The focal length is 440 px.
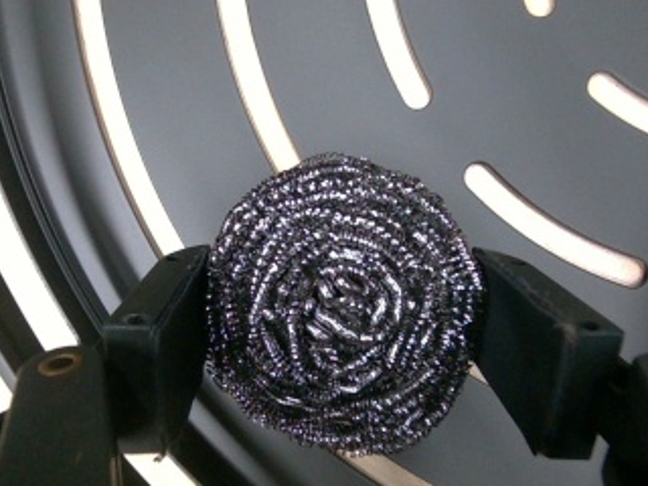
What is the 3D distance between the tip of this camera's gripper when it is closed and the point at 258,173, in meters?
0.035

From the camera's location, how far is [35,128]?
119 millimetres

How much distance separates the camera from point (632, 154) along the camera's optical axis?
127 mm

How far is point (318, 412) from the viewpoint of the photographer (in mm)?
79

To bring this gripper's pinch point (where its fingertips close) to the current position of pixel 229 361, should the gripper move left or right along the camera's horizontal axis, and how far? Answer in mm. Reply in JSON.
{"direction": "left", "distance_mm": 19}

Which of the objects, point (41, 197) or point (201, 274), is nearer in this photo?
point (201, 274)

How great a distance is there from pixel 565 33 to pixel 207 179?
10.7 cm

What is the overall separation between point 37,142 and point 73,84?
0.064 feet

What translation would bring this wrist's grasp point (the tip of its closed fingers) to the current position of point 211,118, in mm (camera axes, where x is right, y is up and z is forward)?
(-33, 42, 10)

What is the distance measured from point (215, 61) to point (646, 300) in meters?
0.138

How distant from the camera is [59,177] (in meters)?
0.120

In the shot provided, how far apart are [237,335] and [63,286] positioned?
7.4 centimetres

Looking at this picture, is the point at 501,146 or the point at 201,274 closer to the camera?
the point at 201,274

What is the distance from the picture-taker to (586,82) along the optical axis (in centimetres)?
12.5

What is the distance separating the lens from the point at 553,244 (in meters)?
0.127

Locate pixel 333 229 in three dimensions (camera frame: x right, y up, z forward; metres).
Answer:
(0.001, 0.002, 0.076)

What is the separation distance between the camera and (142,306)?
69 millimetres

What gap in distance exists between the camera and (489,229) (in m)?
0.126

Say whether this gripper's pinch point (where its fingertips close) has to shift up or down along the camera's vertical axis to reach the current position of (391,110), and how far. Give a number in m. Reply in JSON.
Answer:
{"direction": "up", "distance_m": 0.044}

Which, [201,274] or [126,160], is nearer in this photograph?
[201,274]

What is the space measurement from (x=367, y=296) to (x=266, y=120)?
2.70 inches

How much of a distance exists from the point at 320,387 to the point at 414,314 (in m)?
0.021

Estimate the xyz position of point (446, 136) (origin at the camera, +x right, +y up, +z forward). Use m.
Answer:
(0.034, 0.030, 0.125)

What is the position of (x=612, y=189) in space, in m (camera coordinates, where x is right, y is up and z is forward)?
(0.080, 0.015, 0.127)

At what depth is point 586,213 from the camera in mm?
127
